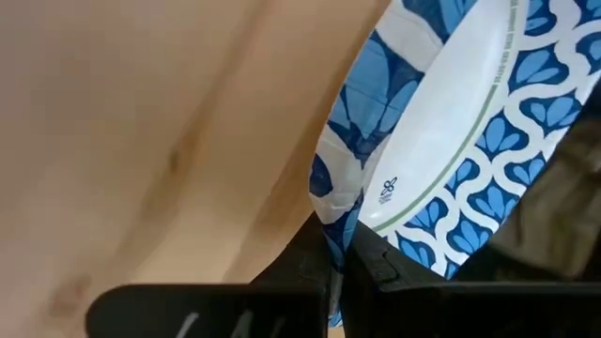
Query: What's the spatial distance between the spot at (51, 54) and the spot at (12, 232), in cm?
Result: 4.9 centimetres
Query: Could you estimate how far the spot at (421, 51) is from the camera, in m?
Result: 0.065 metres
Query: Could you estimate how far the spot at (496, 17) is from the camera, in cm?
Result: 14.6 centimetres
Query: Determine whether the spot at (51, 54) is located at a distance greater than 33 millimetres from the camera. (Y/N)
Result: Y
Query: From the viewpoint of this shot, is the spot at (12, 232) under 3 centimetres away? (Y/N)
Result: N
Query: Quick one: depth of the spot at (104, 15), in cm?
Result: 7.9 centimetres
